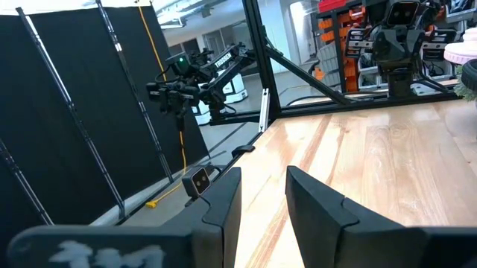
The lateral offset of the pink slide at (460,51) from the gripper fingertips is 266 millimeters to the right.
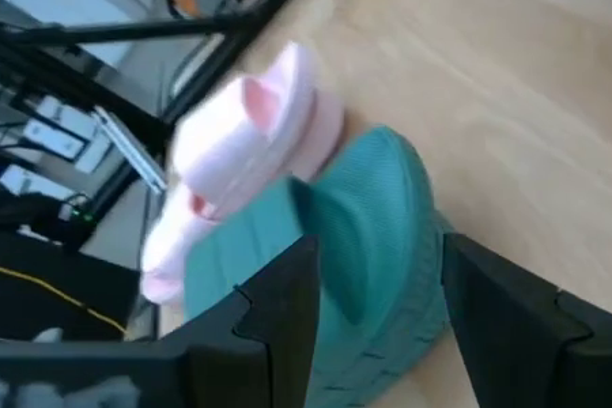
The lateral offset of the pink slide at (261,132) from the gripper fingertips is 64 millimeters to the left.
